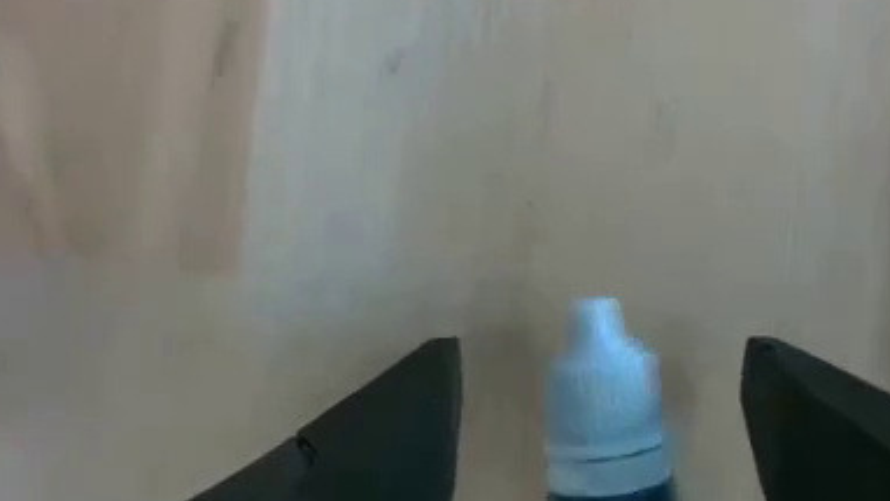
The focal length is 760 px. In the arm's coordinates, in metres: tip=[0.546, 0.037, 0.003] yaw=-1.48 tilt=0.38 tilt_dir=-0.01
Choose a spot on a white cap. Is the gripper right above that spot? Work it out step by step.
White cap: pixel (606, 488)
Going straight down, the gripper lands at: (620, 381)
Gap right in the picture: about -0.003 m
Gap up in the picture: about -0.013 m
Picture right, in the arm's axes = (cos(yaw), sin(yaw)) = (cos(-1.48), sin(-1.48)) = (0.091, -0.996)
Picture up, in the arm's axes = (-sin(yaw), cos(yaw)) = (0.996, 0.091)
Move = gap right * picture right + gap up * picture up = -0.003 * (0.091, -0.996) + (-0.013) * (0.996, 0.091) = (-0.013, 0.002) m
New position = tip + move = (0.546, 0.037) + (-0.013, 0.002) = (0.533, 0.039) m
Distance to move = sqrt((-0.013)^2 + 0.002^2) = 0.013 m
Lined up (within 0.02 m)? 0.013 < 0.02, so yes
